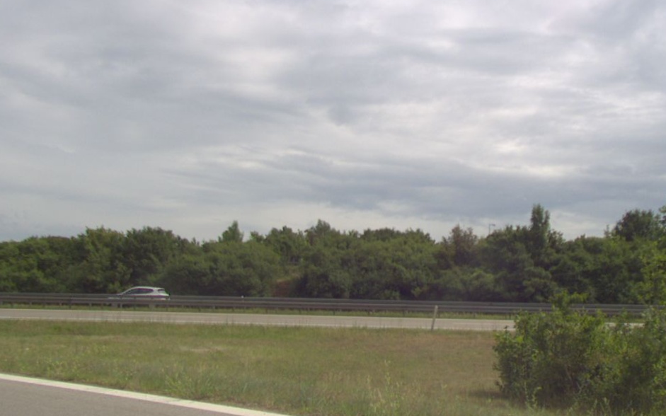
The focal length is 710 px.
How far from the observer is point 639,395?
12.5 meters

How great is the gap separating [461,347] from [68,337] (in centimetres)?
1532

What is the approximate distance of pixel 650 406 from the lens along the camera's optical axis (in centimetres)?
1261

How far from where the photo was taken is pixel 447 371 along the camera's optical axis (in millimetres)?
20039

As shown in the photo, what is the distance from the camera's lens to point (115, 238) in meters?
67.8

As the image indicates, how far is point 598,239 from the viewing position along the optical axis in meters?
61.7

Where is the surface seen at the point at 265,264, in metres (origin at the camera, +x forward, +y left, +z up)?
(64.66, 6.03, -5.09)

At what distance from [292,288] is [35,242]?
26.6 metres

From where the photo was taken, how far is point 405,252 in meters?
64.7

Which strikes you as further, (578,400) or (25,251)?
(25,251)

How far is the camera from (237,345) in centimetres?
2399

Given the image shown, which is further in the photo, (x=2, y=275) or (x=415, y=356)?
(x=2, y=275)

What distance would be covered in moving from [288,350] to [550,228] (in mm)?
44110

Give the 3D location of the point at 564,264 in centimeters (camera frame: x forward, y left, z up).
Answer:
(5782, -1935, -464)

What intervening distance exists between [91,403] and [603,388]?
9.48m

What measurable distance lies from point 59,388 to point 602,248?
5656cm

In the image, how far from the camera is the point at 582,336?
13.6 meters

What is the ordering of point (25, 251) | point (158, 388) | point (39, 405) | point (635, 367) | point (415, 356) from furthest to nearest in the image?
point (25, 251) → point (415, 356) → point (635, 367) → point (158, 388) → point (39, 405)

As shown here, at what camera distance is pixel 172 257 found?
6722 centimetres

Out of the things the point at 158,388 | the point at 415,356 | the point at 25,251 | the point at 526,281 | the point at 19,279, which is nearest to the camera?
the point at 158,388

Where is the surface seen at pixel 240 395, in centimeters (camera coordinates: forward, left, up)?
(929, 122, -244)

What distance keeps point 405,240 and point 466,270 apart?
350 inches

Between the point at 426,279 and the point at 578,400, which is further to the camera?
the point at 426,279
